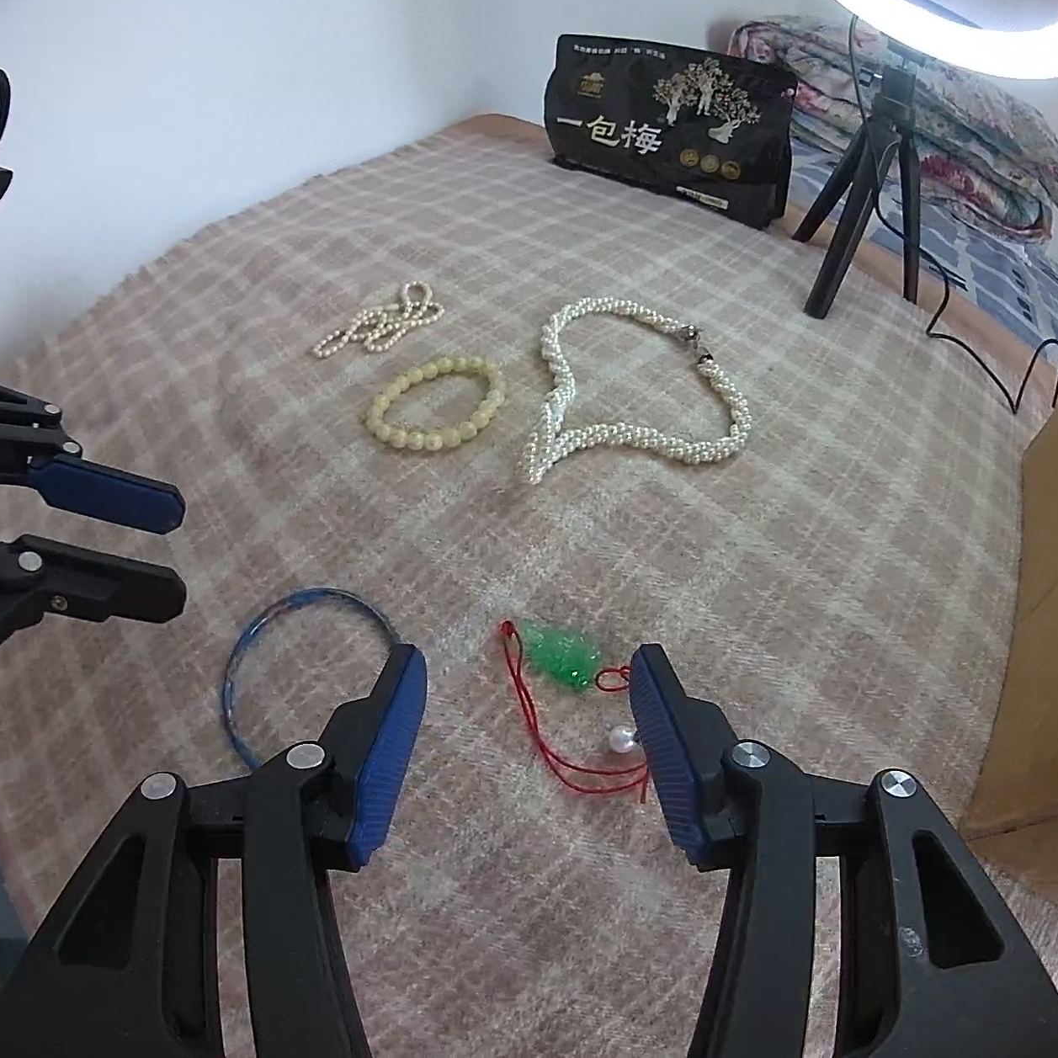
1. Not the pixel distance, the real one: how far is the green pendant at x=560, y=655 from the black printed bag at x=666, y=133?
1: 43.2 cm 2: 92.5 cm 3: 198.3 cm
1
2. Need the farther of the black printed bag at x=666, y=133 and the green pendant at x=560, y=655 from the camera.
1: the black printed bag 2: the green pendant
1
3. How far should the jaws open to grab the green pendant at x=560, y=655?
1.7 cm
